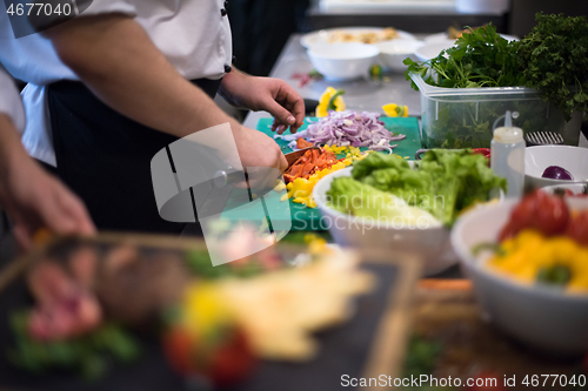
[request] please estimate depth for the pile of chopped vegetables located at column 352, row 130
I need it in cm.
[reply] around 160.6 centimeters
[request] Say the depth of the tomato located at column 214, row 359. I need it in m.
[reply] around 0.775 meters
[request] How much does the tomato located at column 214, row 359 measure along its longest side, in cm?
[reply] around 9.2 centimeters
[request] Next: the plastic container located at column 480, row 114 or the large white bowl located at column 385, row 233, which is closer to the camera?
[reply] the large white bowl
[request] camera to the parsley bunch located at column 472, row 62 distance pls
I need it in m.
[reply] around 1.496 meters
